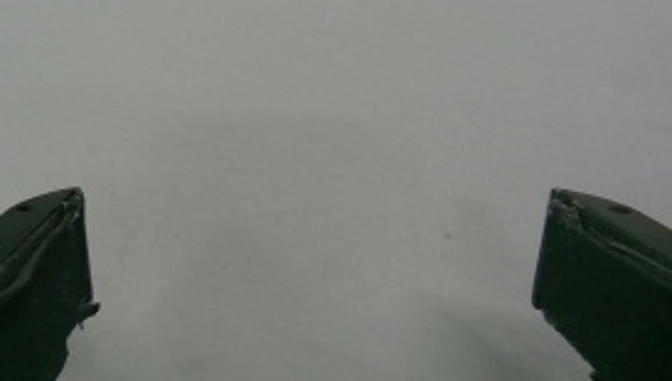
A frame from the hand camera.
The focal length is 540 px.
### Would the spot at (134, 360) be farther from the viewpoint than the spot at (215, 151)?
no

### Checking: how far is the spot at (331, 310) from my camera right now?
I'd estimate 12.7 cm.

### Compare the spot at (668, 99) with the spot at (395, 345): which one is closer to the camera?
Looks like the spot at (395, 345).

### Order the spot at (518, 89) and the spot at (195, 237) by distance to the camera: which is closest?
Looks like the spot at (195, 237).

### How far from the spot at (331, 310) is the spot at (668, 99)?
Around 13.0 cm.

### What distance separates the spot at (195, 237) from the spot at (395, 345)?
Just about 5.5 cm.

